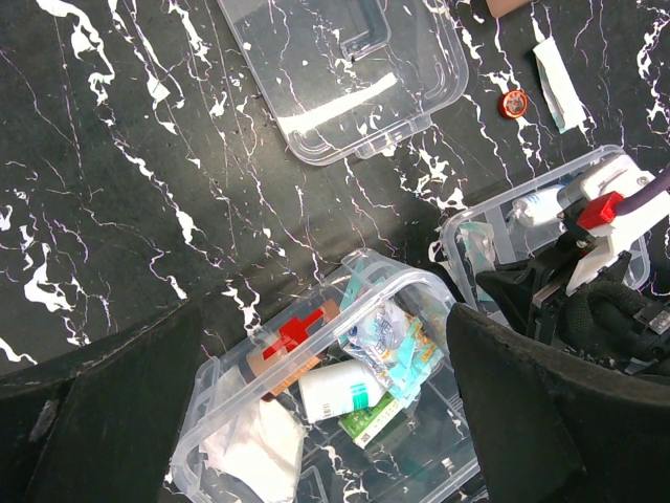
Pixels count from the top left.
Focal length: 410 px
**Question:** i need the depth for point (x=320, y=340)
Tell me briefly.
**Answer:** Looks like 26.0 cm.

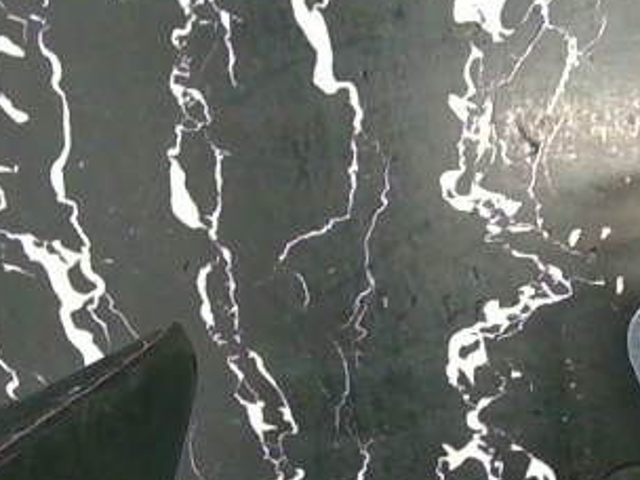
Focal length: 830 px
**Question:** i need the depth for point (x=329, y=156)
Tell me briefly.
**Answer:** Looks like 30.0 cm.

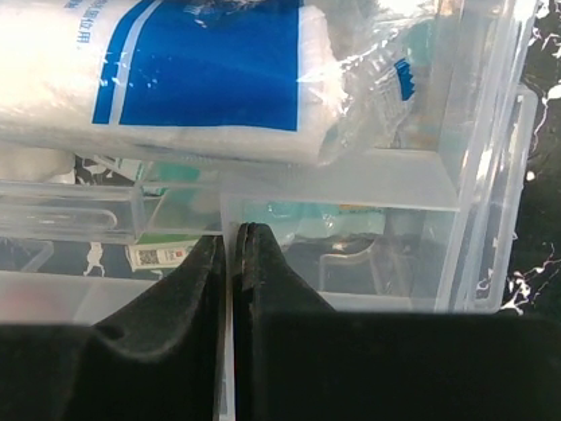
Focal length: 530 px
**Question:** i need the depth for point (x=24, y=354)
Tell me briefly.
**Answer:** Looks like 3.2 cm.

